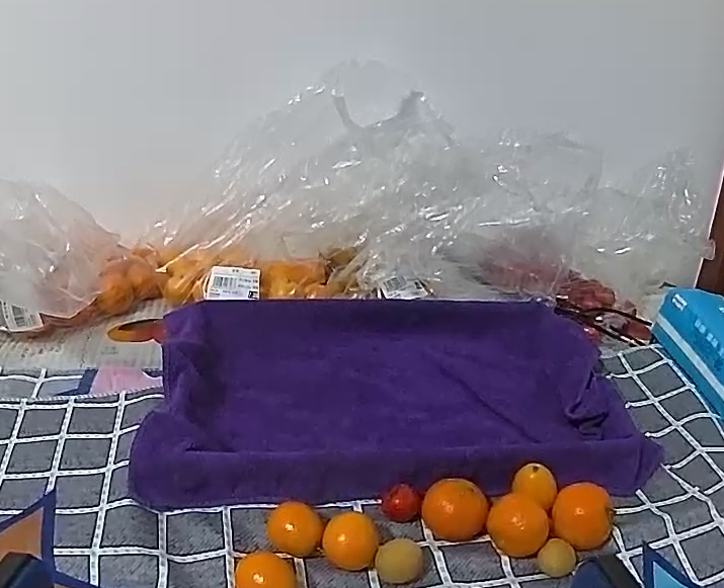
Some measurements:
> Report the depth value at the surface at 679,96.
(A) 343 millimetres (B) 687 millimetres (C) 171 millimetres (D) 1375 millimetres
B
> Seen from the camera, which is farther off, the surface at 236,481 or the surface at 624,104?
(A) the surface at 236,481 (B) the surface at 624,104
B
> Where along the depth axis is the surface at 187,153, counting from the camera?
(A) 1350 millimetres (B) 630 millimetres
B
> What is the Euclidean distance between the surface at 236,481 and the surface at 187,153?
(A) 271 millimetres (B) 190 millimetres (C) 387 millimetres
C
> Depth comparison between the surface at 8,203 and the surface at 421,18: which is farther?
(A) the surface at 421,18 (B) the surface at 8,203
A
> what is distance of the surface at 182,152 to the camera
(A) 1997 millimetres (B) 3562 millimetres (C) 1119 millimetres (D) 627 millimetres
D
